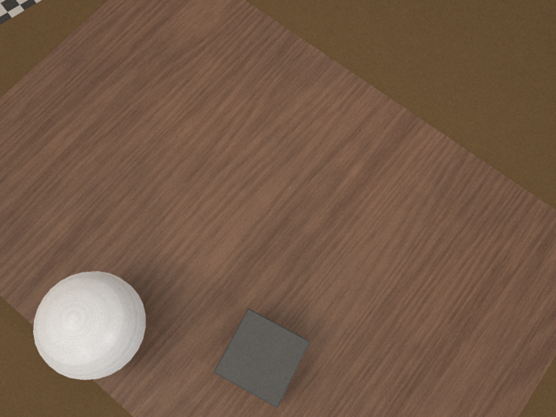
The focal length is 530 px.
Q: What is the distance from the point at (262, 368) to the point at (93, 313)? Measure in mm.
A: 89
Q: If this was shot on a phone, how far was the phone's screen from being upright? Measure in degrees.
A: 72
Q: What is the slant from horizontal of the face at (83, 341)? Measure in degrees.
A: 24
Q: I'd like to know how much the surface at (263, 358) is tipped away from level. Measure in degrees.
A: 0
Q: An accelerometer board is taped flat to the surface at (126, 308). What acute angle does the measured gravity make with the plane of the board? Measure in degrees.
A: 35
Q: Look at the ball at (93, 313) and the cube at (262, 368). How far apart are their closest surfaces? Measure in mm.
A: 43
